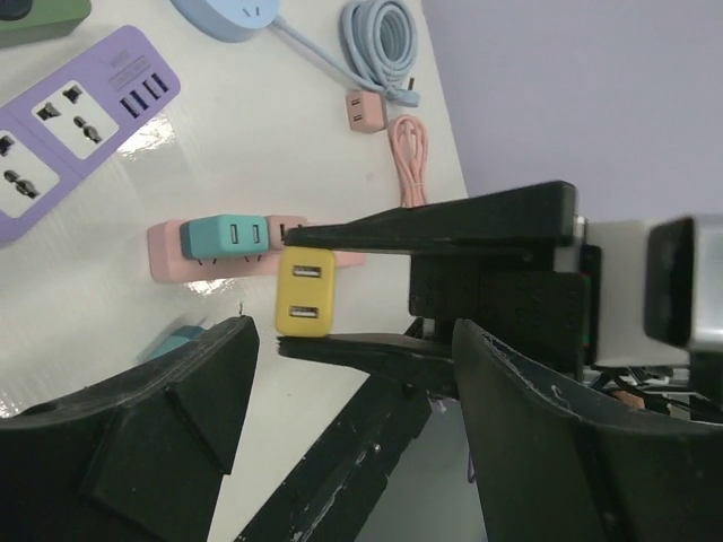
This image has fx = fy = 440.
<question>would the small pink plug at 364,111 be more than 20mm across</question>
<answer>Yes</answer>
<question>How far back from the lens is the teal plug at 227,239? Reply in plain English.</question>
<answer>Estimated at 278mm.</answer>
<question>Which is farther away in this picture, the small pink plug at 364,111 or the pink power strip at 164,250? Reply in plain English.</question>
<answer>The small pink plug is further.</answer>
